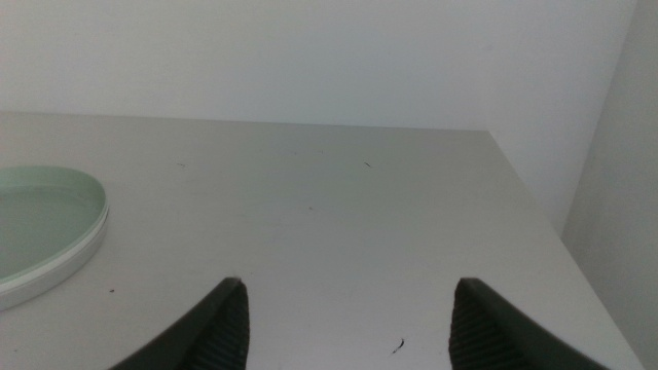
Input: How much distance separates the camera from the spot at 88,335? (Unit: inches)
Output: 12.2 in
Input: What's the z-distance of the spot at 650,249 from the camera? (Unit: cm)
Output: 53.9 cm
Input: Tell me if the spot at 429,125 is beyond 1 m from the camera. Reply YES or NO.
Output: NO
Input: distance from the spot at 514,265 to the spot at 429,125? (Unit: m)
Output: 0.311 m
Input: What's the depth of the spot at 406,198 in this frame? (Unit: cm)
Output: 47.1 cm
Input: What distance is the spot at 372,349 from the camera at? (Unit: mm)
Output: 301 mm
